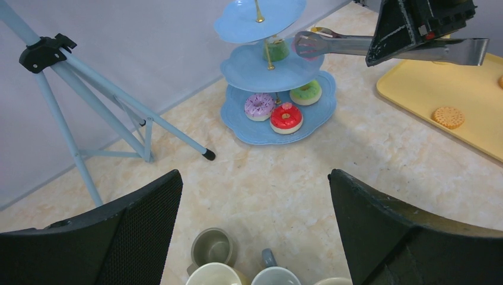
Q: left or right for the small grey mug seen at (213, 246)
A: left
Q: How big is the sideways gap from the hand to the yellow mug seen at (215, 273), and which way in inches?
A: 2.0 left
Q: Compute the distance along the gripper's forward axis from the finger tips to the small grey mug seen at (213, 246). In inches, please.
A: 2.5
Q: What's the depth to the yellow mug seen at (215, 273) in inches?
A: 13.0
